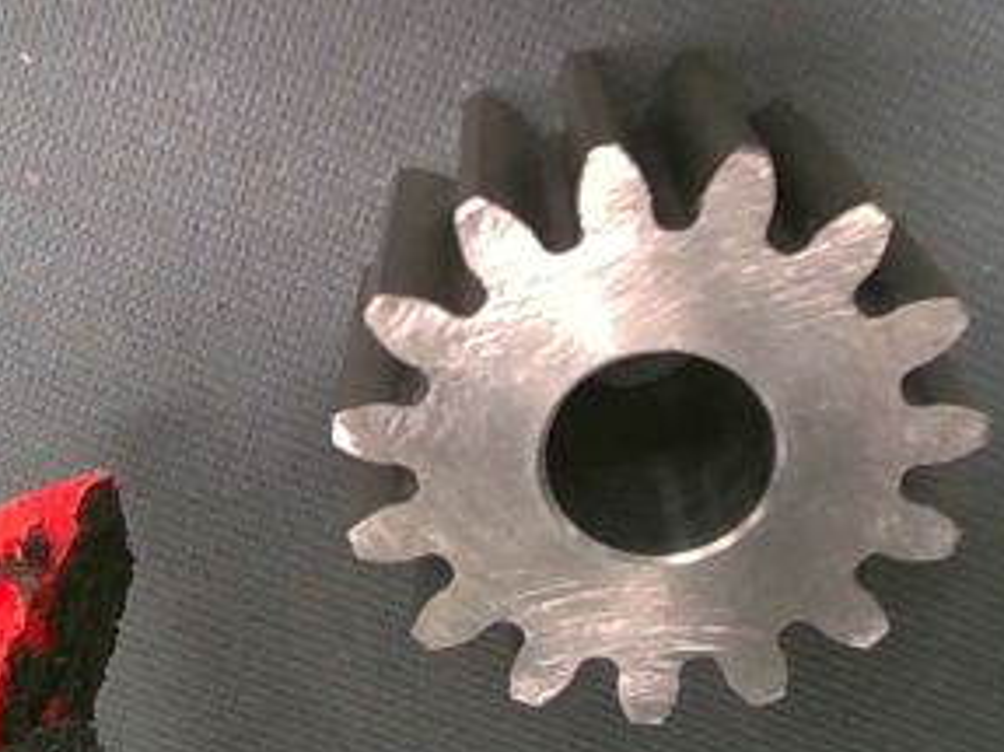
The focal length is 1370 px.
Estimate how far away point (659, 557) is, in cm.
9.1
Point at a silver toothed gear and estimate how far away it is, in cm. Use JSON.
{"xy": [687, 281], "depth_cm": 8.4}
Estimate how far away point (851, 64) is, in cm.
10.6
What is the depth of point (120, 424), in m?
0.116
